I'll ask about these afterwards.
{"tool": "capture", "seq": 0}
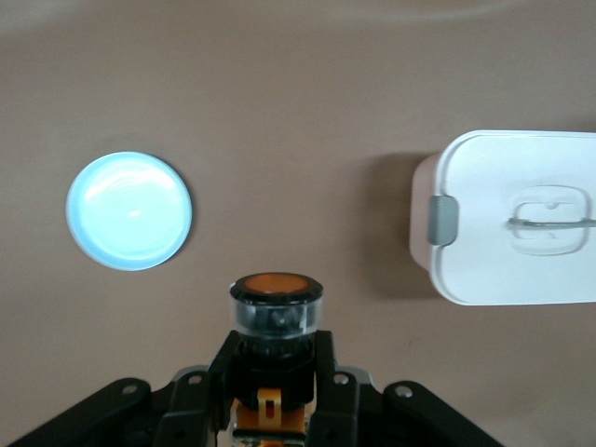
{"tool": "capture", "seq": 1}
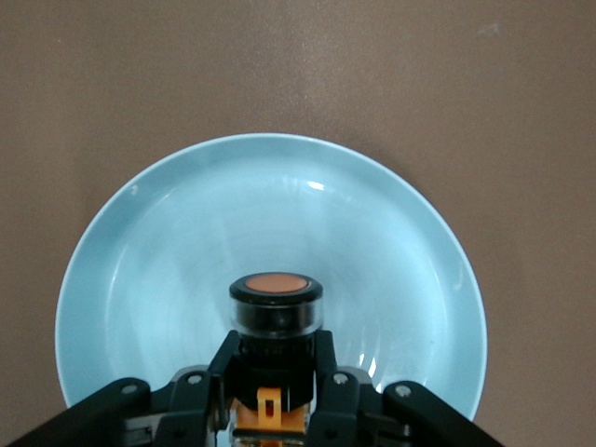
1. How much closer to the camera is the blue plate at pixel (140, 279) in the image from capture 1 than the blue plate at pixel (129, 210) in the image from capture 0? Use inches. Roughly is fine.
16 inches
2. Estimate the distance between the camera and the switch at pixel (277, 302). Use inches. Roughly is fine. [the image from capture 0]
5 inches
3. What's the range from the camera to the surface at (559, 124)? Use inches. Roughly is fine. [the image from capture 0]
25 inches
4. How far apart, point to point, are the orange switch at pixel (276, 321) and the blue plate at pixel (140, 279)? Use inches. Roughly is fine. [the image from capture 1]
3 inches
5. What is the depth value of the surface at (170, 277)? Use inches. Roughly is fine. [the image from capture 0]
24 inches
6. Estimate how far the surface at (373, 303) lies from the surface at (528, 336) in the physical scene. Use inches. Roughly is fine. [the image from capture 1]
3 inches
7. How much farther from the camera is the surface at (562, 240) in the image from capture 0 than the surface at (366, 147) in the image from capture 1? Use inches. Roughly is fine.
13 inches
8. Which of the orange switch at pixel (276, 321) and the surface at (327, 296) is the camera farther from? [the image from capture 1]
the surface at (327, 296)
